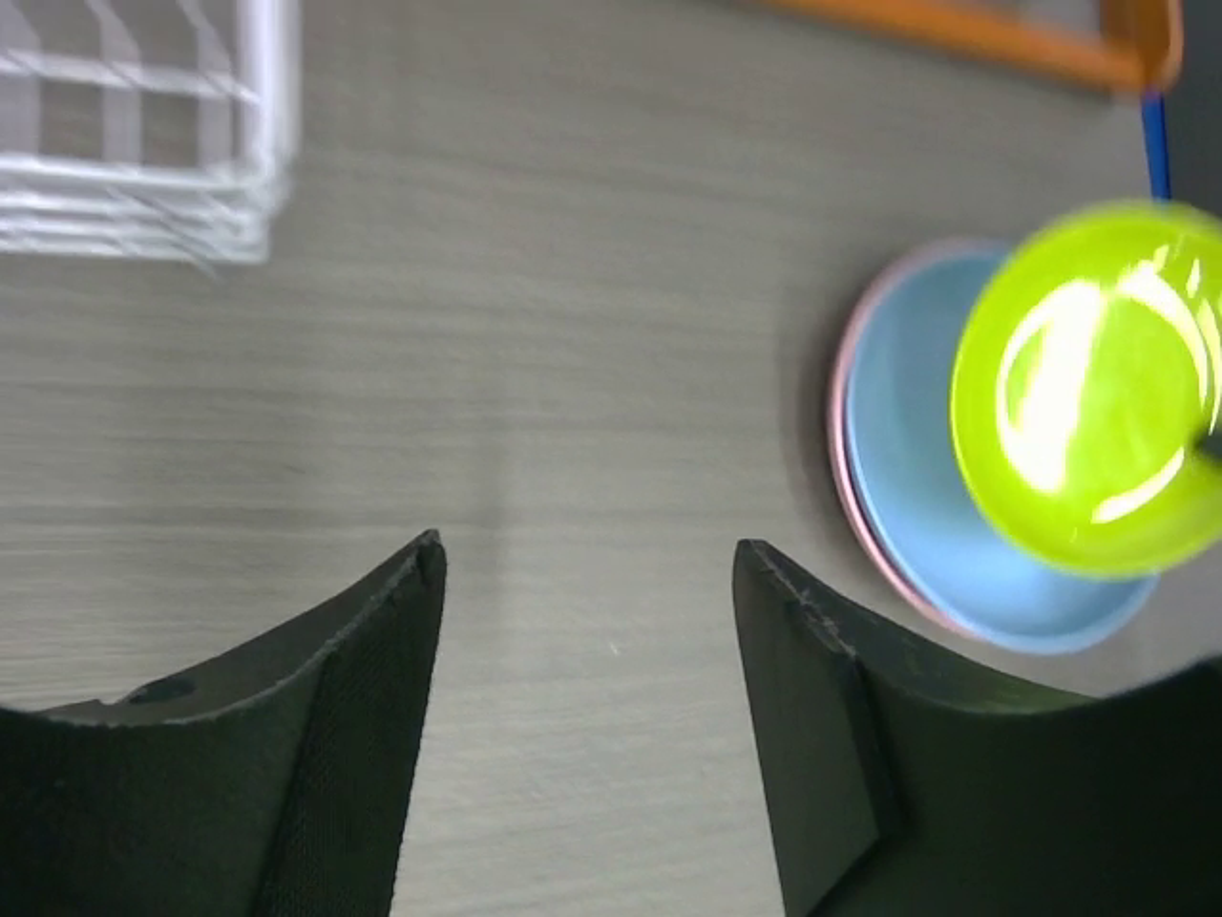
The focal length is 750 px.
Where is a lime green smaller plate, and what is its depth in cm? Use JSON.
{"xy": [1089, 362], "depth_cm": 32.2}
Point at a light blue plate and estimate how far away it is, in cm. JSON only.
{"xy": [990, 587], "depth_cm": 37.4}
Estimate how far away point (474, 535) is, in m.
0.305
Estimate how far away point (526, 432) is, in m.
0.317
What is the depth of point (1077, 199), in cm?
44.7
